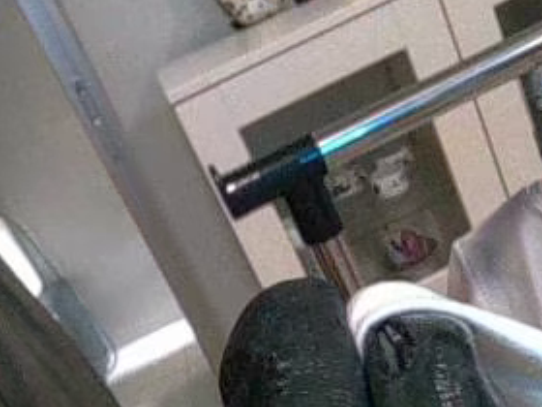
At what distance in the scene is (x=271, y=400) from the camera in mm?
67

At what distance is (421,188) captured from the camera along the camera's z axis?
3.496ft

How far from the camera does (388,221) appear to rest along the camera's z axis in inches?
42.14

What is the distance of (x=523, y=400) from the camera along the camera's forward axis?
3.75 inches

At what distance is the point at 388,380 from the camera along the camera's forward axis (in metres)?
0.073

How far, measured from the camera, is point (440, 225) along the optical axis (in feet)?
3.570

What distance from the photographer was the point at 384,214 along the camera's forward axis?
107.0 cm

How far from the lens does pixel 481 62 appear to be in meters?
0.401

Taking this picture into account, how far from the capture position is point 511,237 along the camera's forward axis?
53.4 cm
